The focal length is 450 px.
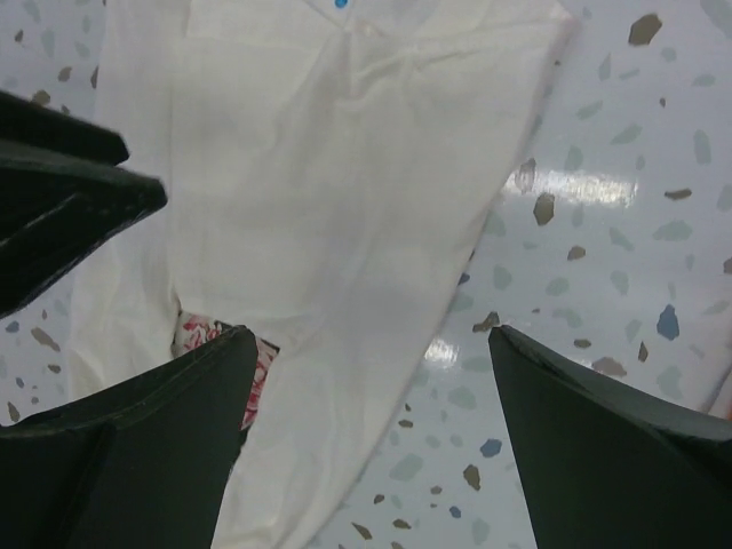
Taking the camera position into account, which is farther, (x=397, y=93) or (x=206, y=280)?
(x=206, y=280)

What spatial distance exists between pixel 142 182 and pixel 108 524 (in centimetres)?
14.4

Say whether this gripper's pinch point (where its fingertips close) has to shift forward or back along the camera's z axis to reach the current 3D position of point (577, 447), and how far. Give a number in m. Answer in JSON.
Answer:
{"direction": "back", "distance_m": 0.064}

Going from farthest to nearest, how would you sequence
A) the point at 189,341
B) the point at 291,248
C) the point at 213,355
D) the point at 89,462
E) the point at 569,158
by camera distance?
the point at 189,341
the point at 291,248
the point at 569,158
the point at 213,355
the point at 89,462

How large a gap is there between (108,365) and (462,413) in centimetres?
28.5

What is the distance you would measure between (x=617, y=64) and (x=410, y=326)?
202mm

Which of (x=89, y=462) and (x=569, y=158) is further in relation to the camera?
(x=569, y=158)

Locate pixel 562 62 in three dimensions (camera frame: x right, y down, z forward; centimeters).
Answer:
(11.1, -13.0, 26.5)

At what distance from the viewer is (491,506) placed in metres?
0.314

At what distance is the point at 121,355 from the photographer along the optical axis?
36.0cm

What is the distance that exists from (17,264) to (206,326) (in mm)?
189

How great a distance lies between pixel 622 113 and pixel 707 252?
0.096m

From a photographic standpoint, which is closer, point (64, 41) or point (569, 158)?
point (569, 158)

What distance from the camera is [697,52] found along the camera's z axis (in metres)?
0.250

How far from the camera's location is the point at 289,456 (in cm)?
34.2

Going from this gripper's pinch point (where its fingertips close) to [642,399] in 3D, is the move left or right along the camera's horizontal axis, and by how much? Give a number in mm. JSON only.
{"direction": "right", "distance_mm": 51}

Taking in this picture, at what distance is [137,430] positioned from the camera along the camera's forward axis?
7.6 centimetres

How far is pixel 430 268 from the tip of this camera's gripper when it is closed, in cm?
15.6

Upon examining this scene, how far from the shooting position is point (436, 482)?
1.051ft

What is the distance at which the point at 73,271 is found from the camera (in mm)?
359

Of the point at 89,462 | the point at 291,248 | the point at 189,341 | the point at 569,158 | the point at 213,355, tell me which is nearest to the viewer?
the point at 89,462

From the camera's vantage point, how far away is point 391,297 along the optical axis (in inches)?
12.03

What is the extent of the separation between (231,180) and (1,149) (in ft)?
0.591

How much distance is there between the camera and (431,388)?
31.1cm

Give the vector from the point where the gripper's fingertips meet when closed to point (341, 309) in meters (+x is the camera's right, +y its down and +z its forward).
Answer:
(-0.022, 0.001, 0.164)

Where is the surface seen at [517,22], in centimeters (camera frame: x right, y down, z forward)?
(8.5, -15.5, 26.6)

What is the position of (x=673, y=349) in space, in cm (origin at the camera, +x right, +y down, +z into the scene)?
(18.4, 4.2, 27.5)
